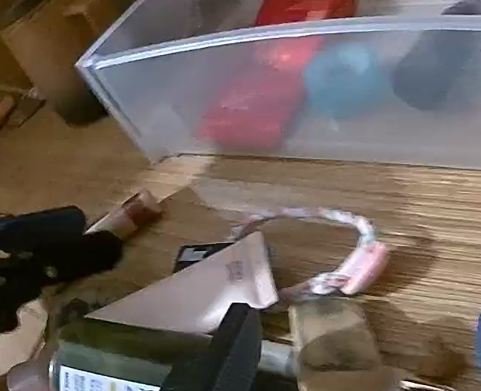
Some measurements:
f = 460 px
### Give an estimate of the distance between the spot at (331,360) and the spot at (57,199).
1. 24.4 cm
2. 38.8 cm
1

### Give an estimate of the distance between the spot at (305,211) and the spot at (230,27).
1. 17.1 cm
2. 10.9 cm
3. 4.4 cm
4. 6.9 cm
1

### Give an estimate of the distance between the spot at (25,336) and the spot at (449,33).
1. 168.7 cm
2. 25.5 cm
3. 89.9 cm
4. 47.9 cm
2

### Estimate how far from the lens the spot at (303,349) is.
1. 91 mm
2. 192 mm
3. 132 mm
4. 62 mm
3

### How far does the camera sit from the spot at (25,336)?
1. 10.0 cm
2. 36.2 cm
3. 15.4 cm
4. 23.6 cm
4

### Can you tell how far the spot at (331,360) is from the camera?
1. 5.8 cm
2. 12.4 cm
2

